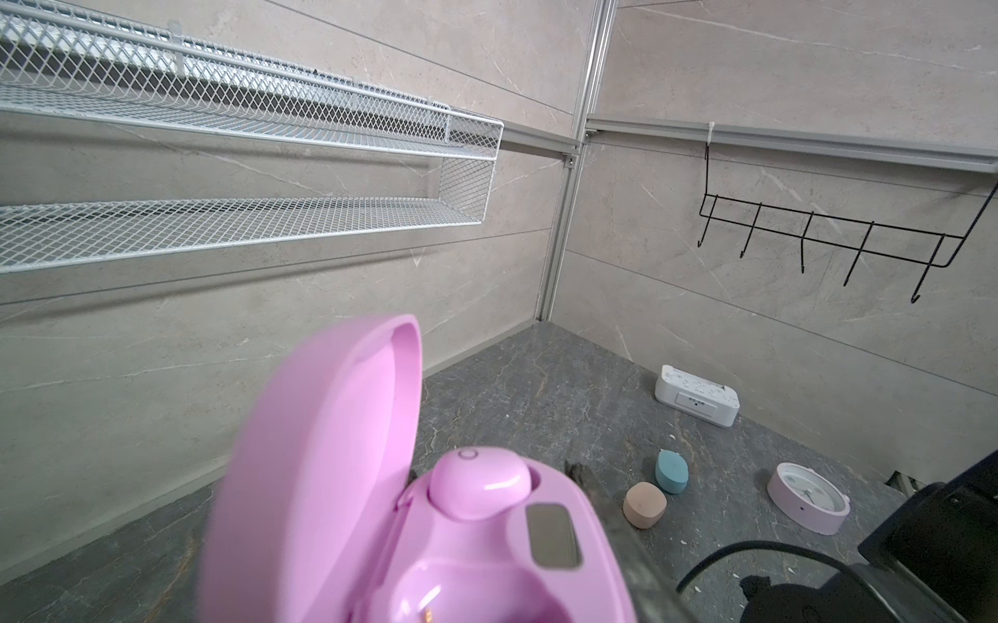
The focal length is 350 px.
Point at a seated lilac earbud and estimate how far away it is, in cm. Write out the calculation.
Location: (479, 484)
Opposite edges: (428, 487), (530, 480)
Apparent span = √((530 - 428)² + (487 - 480)²) = 102 px
Physical span ≈ 2.1 cm
Distance = focal length × physical span / apparent span = 350 × 2.1 / 102 = 7.2 cm
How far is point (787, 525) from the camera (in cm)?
47.5
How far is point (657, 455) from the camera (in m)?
0.558
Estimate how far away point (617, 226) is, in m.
0.848
